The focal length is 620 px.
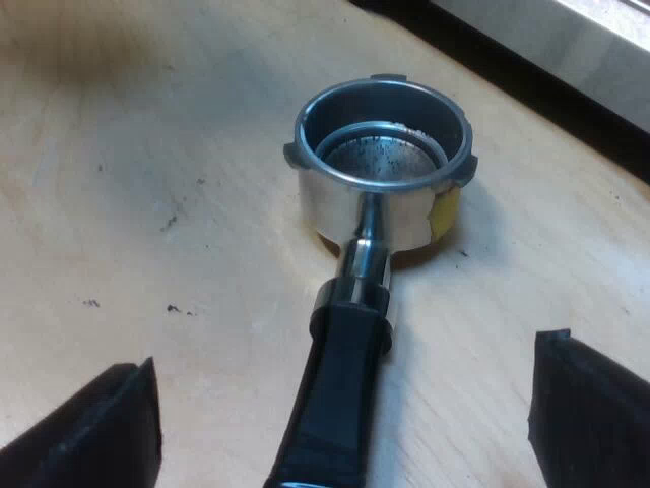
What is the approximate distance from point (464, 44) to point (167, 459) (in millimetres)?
220

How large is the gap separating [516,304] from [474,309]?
1.5 cm

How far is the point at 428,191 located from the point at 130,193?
117 millimetres

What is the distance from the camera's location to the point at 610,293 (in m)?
0.219

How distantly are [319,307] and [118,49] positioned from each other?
180mm

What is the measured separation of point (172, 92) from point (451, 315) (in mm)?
159

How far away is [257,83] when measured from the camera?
28.1 cm

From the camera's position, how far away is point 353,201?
0.193 metres

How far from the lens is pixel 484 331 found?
8.22 inches

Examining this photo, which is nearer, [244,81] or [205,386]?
[205,386]

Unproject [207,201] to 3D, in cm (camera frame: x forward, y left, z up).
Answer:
(23.9, 4.9, 2.1)

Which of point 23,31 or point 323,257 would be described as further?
point 23,31

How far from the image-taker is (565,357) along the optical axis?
97mm

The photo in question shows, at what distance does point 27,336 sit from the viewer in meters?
0.203

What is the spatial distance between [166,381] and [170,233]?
59mm

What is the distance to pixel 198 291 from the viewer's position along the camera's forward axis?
21.5cm

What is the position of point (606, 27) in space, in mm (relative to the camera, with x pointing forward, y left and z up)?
(227, -99, 82)

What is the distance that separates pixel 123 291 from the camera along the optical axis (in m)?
0.214

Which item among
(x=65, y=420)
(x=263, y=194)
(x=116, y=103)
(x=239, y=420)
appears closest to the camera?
(x=65, y=420)

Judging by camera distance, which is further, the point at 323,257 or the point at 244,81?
the point at 244,81

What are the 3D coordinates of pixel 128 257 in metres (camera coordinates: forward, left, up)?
(0.222, 0.073, -0.001)

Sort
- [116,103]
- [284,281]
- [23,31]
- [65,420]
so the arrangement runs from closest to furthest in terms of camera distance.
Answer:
[65,420] < [284,281] < [116,103] < [23,31]

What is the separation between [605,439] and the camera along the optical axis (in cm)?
8.5
